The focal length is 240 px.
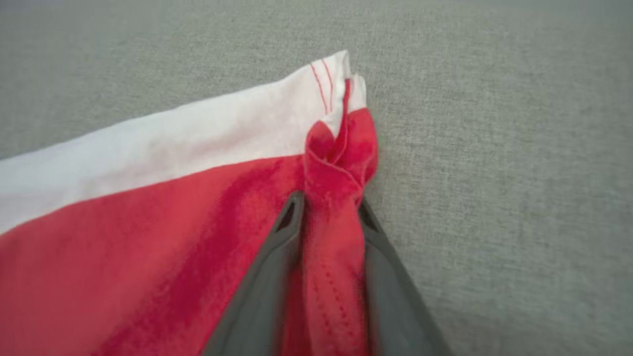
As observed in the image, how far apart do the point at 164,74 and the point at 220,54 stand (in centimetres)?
3.3

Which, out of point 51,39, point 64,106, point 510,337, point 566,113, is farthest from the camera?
point 51,39

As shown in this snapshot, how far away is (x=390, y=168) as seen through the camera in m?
0.101

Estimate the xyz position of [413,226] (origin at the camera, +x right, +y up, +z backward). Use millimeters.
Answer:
(37, -19, -92)

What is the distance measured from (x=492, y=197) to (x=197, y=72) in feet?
0.497

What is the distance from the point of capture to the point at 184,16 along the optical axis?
152mm

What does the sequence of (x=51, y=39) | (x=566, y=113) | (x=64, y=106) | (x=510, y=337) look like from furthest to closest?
(x=51, y=39)
(x=64, y=106)
(x=566, y=113)
(x=510, y=337)

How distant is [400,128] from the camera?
0.349 feet

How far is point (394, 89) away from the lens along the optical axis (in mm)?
113

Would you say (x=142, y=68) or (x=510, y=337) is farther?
(x=142, y=68)

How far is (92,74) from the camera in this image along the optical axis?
0.140 m

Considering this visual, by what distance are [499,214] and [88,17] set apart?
275 millimetres

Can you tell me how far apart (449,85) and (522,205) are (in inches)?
2.32

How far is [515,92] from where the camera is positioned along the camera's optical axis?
10.6 cm

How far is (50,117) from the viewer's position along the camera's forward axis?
13.2 centimetres

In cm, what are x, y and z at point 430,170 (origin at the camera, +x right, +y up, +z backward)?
(4.6, 0.2, -9.8)

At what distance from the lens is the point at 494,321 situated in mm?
80

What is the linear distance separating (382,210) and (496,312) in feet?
0.165

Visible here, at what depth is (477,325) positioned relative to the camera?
8.0 cm

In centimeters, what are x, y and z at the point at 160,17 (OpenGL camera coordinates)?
(-10.1, 10.3, -15.4)

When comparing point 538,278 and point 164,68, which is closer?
point 538,278

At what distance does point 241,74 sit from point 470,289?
139 mm

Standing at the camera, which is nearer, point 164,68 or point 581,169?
point 581,169
